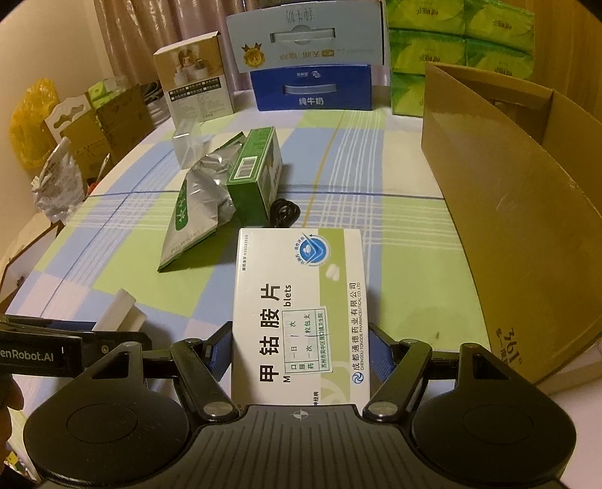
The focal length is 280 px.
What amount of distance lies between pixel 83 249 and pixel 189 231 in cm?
19.8

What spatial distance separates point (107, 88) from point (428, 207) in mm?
1486

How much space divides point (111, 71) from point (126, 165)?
161.5cm

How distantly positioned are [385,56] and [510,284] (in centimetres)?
43.9

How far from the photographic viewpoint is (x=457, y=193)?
0.748 ft

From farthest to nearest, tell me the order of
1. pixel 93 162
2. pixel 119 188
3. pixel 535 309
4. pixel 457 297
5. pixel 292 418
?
pixel 93 162 → pixel 119 188 → pixel 457 297 → pixel 535 309 → pixel 292 418

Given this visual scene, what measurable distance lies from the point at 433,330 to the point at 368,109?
0.42 meters

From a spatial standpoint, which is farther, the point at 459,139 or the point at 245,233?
the point at 459,139

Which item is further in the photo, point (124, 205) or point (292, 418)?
point (124, 205)

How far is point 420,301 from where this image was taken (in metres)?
0.20

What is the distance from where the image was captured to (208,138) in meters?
0.45

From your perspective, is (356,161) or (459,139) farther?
(356,161)

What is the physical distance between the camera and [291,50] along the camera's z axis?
392 mm

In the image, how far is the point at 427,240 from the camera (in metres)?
0.24

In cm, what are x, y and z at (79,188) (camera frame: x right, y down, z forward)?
(-89.9, -29.5, 86.3)

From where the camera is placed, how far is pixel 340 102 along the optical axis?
452mm

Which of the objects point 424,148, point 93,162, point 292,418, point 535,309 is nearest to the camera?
point 292,418

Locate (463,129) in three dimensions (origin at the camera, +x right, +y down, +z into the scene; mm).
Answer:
(137, -110, 189)

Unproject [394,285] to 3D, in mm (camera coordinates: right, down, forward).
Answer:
(74, 20, 211)

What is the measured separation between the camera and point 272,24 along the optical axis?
35.6 cm

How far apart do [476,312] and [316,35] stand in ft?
1.53

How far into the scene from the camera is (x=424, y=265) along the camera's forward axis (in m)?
0.22

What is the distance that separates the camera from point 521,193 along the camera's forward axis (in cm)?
11.9
